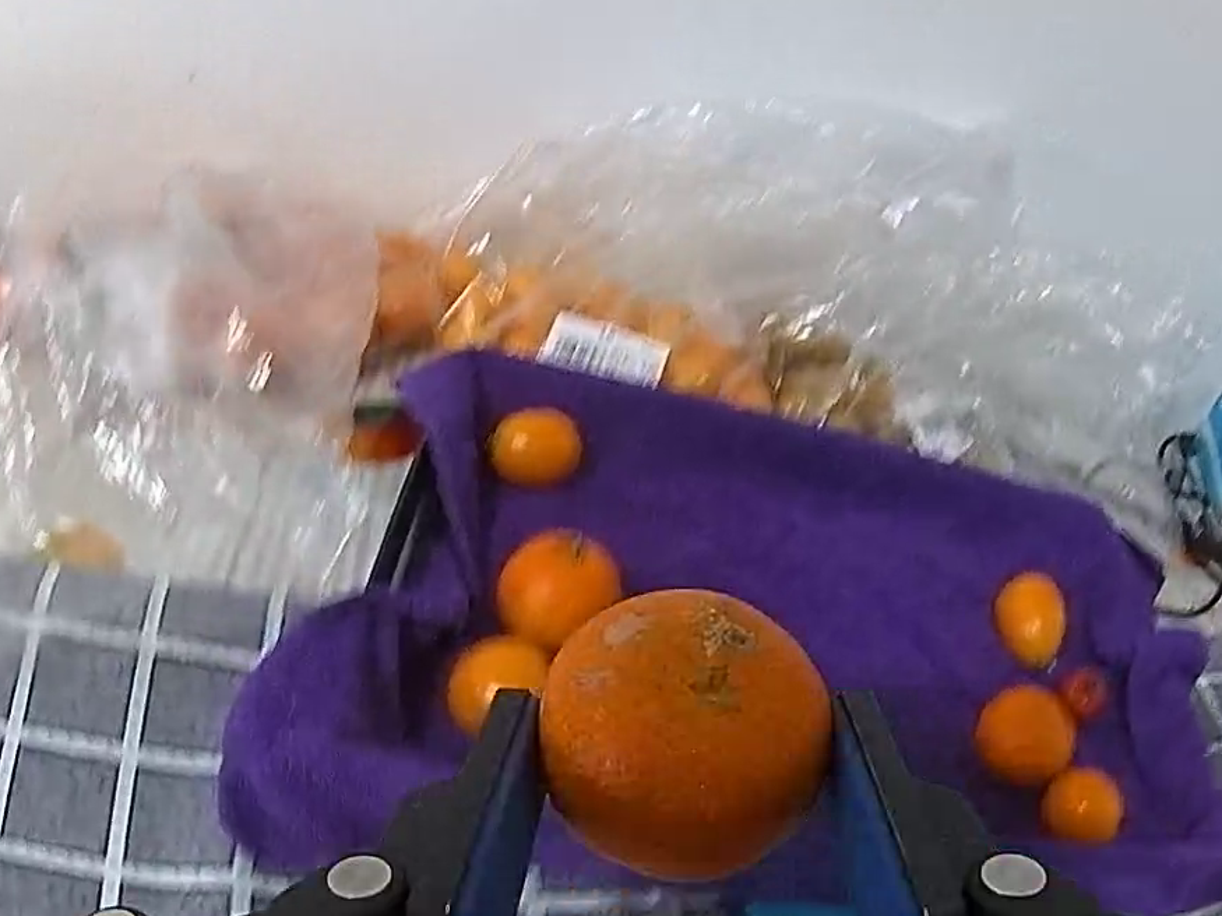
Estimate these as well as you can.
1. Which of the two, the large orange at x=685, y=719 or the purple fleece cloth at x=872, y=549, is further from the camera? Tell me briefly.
The more distant is the purple fleece cloth.
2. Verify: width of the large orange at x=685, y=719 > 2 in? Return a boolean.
False
